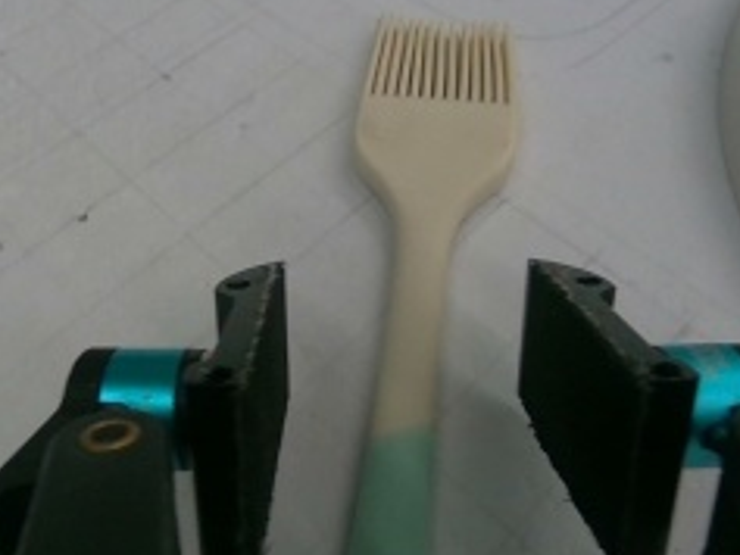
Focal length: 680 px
- Check whether the distance from the camera to point (448, 282) is below 5.6 centimetres. (yes/no)
- No
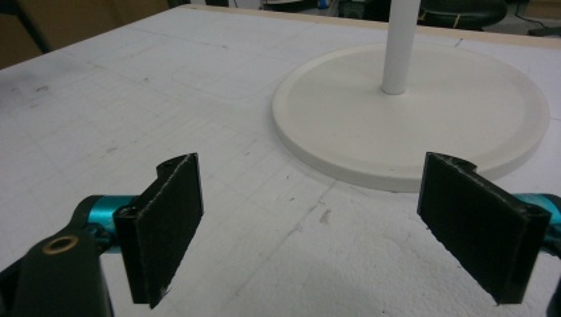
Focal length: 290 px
- Check whether the distance from the camera to point (482, 42) is below 16 centimetres. (yes/no)
- No
